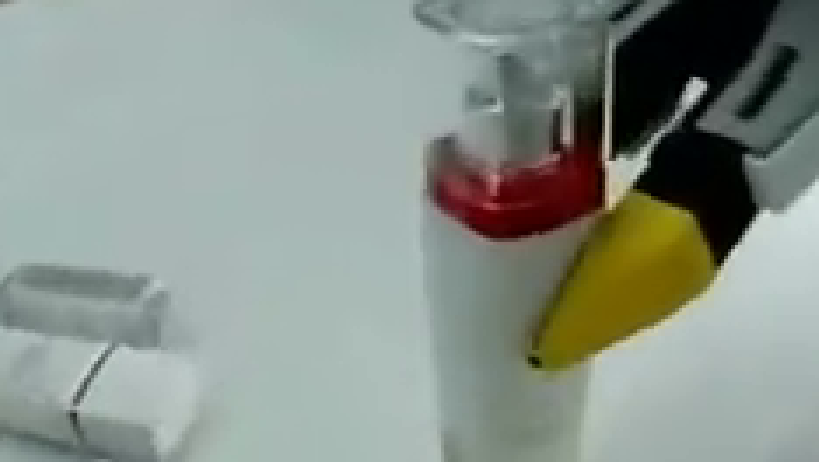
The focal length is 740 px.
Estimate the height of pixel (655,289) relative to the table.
Its height is 4.1 inches.
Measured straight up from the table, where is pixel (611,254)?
Its height is 4.4 inches.
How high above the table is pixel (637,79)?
Its height is 5.1 inches.
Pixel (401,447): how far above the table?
Its height is 0.0 inches.
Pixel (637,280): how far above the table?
Its height is 4.2 inches.
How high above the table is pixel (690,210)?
Its height is 4.8 inches.
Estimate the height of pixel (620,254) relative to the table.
Its height is 4.4 inches.
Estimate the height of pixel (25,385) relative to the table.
It's 0.9 inches up.
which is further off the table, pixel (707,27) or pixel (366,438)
Pixel (707,27) is higher.
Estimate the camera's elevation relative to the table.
It's 8.4 inches up.
